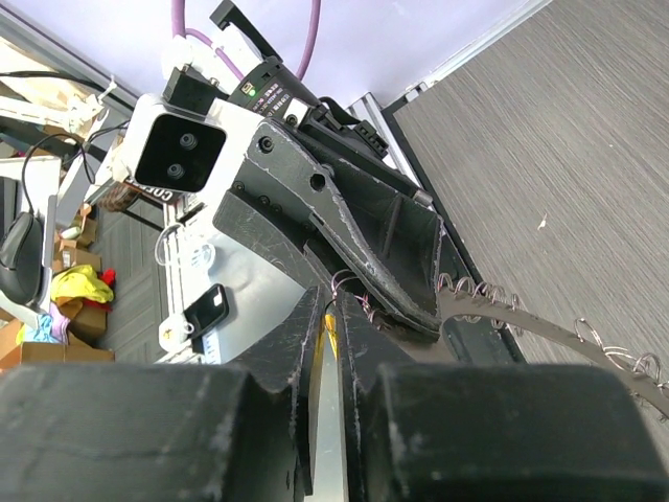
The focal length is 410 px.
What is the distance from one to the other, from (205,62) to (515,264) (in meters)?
0.447

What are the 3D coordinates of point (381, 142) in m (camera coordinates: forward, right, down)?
(0.330, 0.036, -0.087)

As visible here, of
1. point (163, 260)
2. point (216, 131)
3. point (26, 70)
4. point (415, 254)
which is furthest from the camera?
point (163, 260)

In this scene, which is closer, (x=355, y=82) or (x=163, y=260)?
(x=355, y=82)

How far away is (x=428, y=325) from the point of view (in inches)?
5.56

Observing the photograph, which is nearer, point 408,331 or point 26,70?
point 408,331

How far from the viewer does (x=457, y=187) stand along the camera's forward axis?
60.5 centimetres

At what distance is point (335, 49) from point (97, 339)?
7.855 ft

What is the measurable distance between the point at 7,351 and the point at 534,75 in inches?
102.95

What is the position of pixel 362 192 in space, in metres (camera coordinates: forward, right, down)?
(0.202, 0.013, -0.028)

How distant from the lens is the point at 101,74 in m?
0.585

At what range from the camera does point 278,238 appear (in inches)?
7.66

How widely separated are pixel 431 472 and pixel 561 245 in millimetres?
544

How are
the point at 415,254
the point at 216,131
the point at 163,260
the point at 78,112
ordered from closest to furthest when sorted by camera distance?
1. the point at 415,254
2. the point at 216,131
3. the point at 163,260
4. the point at 78,112

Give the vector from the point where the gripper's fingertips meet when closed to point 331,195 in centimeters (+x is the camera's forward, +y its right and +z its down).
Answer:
(2.6, 0.1, -4.2)

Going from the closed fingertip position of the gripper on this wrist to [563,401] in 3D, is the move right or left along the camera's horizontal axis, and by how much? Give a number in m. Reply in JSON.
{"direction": "right", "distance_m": 0.021}

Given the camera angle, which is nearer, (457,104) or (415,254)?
(415,254)

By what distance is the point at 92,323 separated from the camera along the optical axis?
7.725 feet

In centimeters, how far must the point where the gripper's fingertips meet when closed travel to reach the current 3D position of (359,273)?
2.0

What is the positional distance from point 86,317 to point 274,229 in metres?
2.598

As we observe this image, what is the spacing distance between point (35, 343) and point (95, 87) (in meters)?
2.018

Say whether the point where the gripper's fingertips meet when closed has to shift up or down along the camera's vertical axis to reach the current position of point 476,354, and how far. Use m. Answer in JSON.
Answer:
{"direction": "down", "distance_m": 0.112}

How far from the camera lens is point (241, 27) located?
17.59 inches

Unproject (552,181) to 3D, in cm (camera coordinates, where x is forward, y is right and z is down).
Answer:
(53.4, 28.4, -9.1)

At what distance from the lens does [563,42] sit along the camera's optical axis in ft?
1.930

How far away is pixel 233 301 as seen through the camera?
778 millimetres

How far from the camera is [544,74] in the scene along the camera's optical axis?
0.589 m
